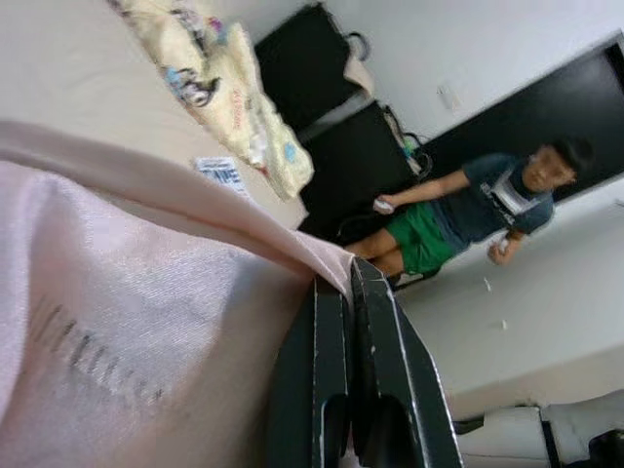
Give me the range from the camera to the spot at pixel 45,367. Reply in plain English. The depth of the spot at pixel 45,367 is 0.077 m.
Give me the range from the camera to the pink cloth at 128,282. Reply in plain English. The depth of the pink cloth at 128,282 is 0.085 m.
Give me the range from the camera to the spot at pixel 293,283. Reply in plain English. The depth of the spot at pixel 293,283 is 0.096 m.
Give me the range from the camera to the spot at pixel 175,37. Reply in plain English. The depth of the spot at pixel 175,37 is 1.064 m.
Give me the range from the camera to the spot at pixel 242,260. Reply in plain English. The depth of the spot at pixel 242,260 is 0.098 m.
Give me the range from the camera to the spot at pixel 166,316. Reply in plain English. The depth of the spot at pixel 166,316 is 0.089 m.
